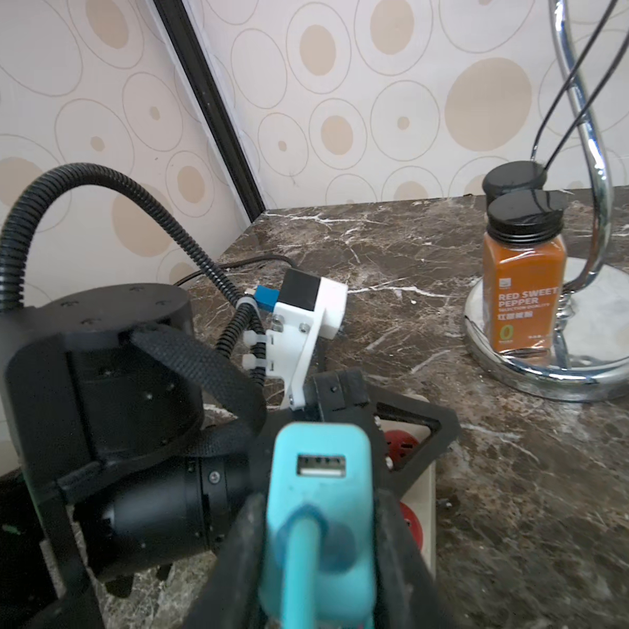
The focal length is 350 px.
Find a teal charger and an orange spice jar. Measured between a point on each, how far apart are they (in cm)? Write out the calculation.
Teal charger: pixel (318, 571), depth ≈ 7.4 cm
Orange spice jar: pixel (524, 247), depth ≈ 21.7 cm
Difference in the image plane ≈ 15.5 cm
Depth difference = 21.7 - 7.4 = 14.3 cm
Total distance = sqrt(difference in the image plane^2 + depth difference^2) = sqrt(15.5^2 + 14.3^2) = 21.1 cm
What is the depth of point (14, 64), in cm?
40.5
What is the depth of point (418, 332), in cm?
35.0
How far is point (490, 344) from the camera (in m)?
0.277
